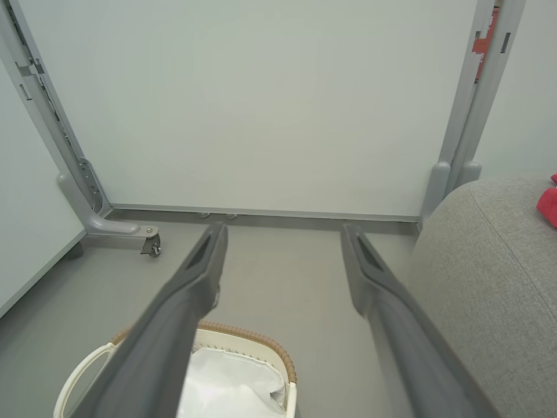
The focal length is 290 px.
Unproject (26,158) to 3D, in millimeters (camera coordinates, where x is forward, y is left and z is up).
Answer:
(622, 576, 116)

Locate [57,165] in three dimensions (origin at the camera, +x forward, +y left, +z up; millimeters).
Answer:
(701, 562, 110)

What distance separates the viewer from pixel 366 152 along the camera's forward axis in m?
0.685

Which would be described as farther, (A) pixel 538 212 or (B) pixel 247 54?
(B) pixel 247 54

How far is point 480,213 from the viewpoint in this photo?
36.6 cm

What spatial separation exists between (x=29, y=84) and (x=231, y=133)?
47.5 cm

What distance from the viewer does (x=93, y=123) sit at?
75.2 centimetres

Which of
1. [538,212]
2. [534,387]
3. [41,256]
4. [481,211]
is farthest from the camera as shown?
[41,256]

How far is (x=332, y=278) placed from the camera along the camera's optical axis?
0.702 metres

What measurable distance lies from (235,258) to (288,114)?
1.317 feet

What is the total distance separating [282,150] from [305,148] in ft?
0.186

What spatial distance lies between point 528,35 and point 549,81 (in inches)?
4.14

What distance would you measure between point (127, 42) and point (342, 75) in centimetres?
48.1

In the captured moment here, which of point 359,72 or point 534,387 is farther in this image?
point 359,72

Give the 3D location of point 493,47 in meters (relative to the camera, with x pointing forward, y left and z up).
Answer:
(0.539, -0.415, 0.312)

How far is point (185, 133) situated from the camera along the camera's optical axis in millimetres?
730

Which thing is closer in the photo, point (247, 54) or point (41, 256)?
point (247, 54)

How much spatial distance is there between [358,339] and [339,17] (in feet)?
2.070

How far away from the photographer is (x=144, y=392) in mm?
55

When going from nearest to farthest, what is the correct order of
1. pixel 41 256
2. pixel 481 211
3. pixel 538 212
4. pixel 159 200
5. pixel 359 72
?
pixel 538 212 < pixel 481 211 < pixel 359 72 < pixel 41 256 < pixel 159 200

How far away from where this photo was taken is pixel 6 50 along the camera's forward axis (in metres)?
0.566

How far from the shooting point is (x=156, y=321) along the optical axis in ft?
0.229

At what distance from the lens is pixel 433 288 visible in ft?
1.338
